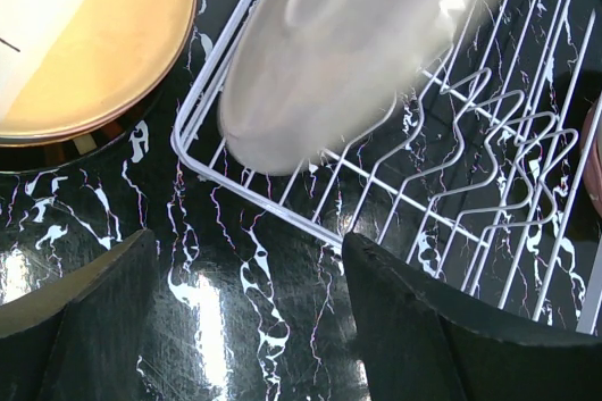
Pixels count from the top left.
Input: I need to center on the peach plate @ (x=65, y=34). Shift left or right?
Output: The peach plate @ (x=65, y=34)? left.
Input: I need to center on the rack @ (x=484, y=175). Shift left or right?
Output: The rack @ (x=484, y=175)? right.
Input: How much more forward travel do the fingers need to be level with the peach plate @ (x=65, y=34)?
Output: 152 mm along the approach axis.
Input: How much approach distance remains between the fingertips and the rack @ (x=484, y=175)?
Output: 202 mm more.
